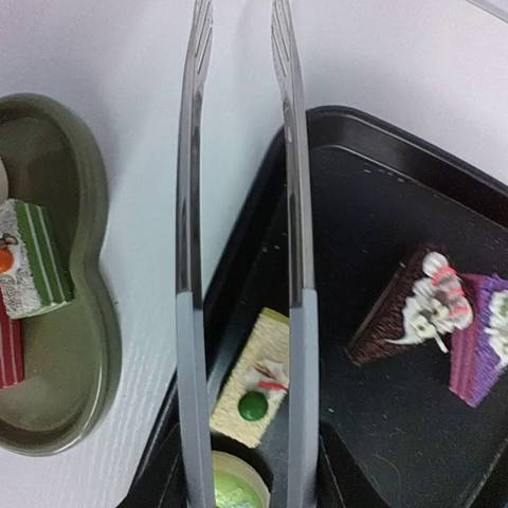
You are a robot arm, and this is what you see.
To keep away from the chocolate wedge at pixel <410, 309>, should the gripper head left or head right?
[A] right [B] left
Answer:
B
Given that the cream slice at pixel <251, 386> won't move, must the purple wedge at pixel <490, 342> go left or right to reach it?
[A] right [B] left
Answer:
B
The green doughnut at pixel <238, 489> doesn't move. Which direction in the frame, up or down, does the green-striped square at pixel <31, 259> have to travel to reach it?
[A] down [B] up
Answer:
A
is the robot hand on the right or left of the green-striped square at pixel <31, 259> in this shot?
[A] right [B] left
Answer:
A
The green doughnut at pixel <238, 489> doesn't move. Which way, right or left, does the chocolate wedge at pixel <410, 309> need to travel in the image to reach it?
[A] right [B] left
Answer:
B
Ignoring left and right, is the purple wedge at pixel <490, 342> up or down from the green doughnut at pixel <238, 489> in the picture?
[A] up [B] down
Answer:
A
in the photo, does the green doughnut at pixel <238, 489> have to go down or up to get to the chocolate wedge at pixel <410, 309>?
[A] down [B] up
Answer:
B
